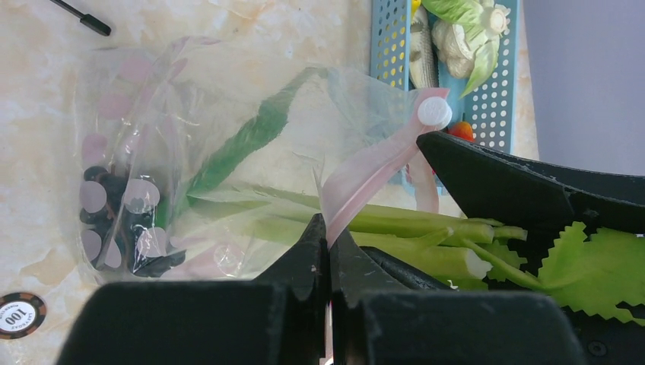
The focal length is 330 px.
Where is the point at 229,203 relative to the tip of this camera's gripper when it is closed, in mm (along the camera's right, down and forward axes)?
(-94, 0, 163)

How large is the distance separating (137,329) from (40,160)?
0.35 meters

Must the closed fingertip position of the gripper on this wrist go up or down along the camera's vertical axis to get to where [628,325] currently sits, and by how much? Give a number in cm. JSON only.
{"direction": "down", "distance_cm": 3.3}

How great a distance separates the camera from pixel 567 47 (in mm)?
616

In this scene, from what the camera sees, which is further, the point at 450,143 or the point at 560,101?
the point at 560,101

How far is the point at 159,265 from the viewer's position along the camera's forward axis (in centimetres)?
31.0

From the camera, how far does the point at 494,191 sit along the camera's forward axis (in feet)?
0.51

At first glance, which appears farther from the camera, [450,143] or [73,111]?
[73,111]

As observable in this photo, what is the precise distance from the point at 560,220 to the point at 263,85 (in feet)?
1.01

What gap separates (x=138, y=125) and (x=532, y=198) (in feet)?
1.08

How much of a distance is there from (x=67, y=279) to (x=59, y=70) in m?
0.19

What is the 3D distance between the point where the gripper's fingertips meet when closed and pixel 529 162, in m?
0.09

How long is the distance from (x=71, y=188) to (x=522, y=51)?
73.0 cm

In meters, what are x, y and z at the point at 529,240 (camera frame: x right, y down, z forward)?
(0.100, 0.029, 0.161)

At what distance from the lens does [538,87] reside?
64.6 cm

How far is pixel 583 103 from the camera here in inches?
24.37

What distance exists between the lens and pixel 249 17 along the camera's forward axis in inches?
14.58

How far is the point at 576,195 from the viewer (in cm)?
13.5

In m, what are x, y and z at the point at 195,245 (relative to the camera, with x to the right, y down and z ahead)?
(-0.131, 0.063, 0.324)

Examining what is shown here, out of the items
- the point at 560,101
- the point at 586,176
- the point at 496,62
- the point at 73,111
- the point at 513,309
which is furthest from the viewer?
the point at 560,101

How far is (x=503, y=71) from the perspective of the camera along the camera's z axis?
48.4 centimetres

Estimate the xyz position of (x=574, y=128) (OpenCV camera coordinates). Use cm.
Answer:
(49.0, -10.7, 64.5)

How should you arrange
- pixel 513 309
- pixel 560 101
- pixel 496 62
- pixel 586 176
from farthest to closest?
pixel 560 101
pixel 496 62
pixel 586 176
pixel 513 309

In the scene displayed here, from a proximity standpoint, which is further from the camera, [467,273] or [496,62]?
[496,62]

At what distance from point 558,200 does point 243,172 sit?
0.27m

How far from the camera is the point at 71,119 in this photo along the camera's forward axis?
298mm

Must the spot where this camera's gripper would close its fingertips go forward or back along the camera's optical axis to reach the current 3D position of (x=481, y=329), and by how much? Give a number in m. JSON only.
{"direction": "back", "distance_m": 0.118}
